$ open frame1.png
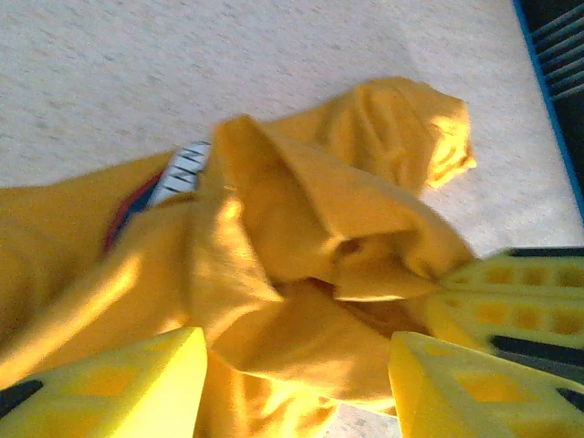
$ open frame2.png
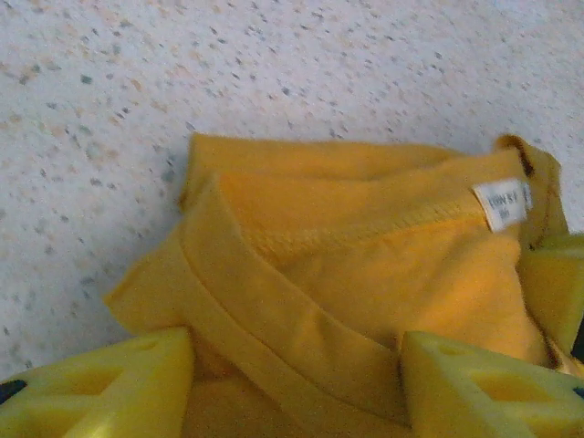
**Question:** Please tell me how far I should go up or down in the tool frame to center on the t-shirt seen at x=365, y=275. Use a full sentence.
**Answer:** Aligning the fingers with the t-shirt seen at x=365, y=275, as seen in the wrist camera, takes a vertical move of 13 millimetres up.

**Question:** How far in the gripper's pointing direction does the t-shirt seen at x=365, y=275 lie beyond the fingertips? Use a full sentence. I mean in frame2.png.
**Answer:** Moving straight along its axis, the tool tip reaches the level of the t-shirt seen at x=365, y=275 after 15 millimetres.

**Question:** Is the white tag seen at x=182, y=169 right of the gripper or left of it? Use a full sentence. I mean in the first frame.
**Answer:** Relative to my fingers, the white tag seen at x=182, y=169 is on my left.

